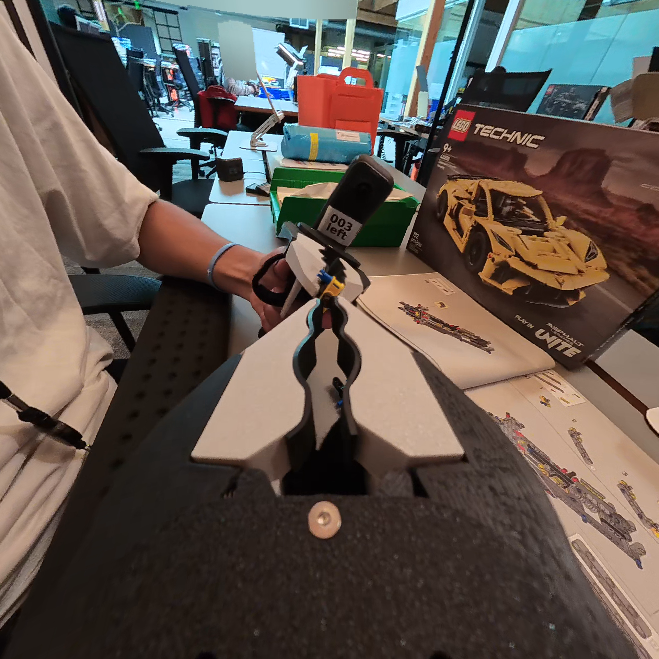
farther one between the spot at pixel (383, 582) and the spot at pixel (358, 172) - the spot at pixel (358, 172)
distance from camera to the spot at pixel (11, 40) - 22.7 cm
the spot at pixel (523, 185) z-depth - 39.4 cm
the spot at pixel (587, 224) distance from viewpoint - 34.0 cm
